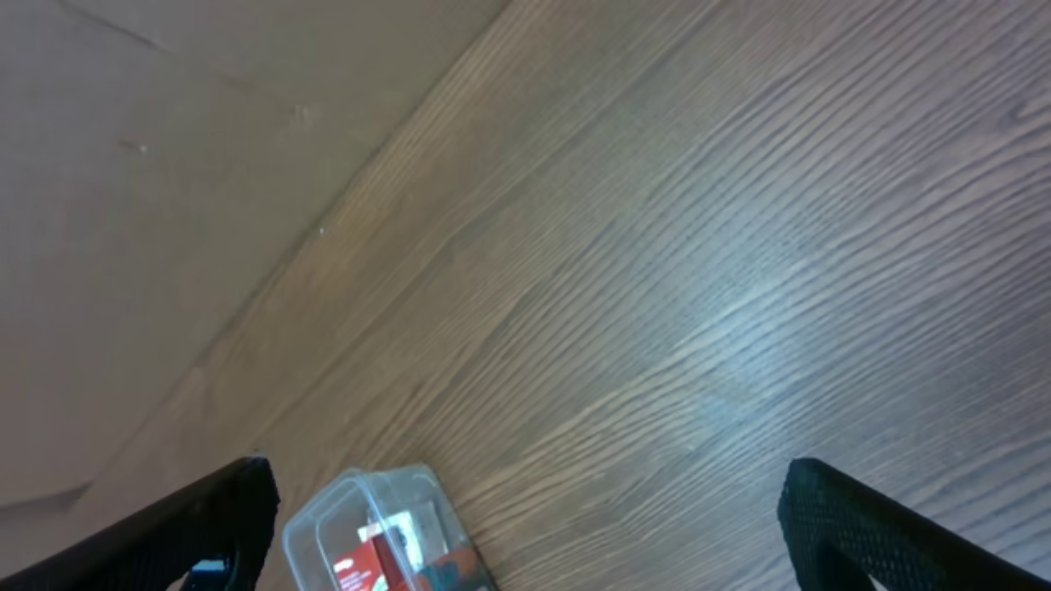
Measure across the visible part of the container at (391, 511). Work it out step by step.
Real span ≈ 16.9 cm
Edges: (284, 527), (462, 527)
Apparent span = 462 − 284 = 178 px
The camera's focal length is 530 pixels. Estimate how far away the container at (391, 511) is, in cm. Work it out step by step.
Distance = focal length × real span ÷ apparent span = 530 × 16.9 ÷ 178 = 50.3 cm
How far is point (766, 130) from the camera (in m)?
0.409
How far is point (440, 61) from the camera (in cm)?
55.9
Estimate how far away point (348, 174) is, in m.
0.629
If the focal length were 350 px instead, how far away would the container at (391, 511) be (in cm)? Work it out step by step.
Distance = focal length × real span ÷ apparent span = 350 × 16.9 ÷ 178 = 33.2 cm
